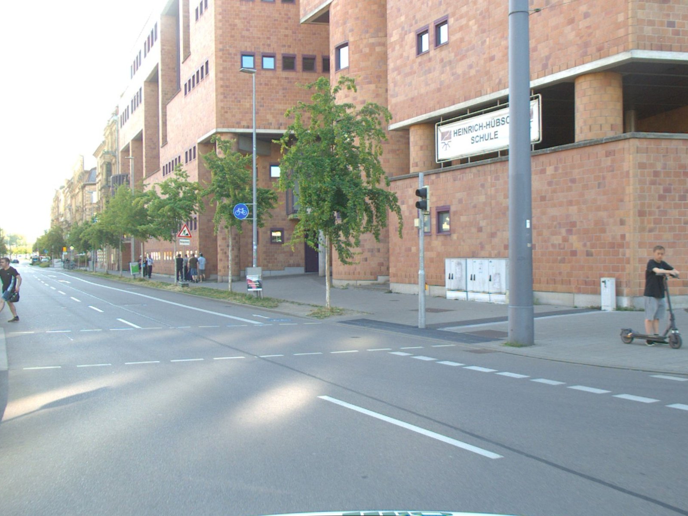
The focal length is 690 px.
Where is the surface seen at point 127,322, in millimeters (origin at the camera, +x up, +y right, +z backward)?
(-1788, -6310, -20388)

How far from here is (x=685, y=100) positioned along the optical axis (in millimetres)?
22878

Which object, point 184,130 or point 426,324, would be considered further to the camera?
point 184,130

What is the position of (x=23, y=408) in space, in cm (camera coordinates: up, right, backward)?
(-159, -355, -779)

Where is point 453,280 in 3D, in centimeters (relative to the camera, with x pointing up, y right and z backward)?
(-74, 384, -2434)

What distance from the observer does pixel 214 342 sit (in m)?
15.0

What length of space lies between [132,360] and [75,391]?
3.14 m

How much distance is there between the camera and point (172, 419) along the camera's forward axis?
23.8ft

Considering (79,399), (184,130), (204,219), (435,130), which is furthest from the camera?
(184,130)

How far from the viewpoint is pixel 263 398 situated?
8.33 metres

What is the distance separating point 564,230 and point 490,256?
3408 millimetres

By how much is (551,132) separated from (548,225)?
8980 millimetres

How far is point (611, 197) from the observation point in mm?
18831

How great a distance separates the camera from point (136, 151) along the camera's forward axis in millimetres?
71441

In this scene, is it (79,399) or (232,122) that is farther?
(232,122)

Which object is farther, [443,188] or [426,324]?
[443,188]

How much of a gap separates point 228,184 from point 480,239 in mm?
11032

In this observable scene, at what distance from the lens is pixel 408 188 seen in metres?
27.6

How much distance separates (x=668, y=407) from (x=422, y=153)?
20.5m

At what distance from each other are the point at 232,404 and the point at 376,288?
925 inches

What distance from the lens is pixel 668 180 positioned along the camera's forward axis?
60.3 feet

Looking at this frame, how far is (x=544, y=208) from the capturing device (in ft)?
69.0

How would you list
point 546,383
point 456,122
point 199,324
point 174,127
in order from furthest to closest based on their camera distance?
point 174,127 > point 456,122 > point 199,324 > point 546,383
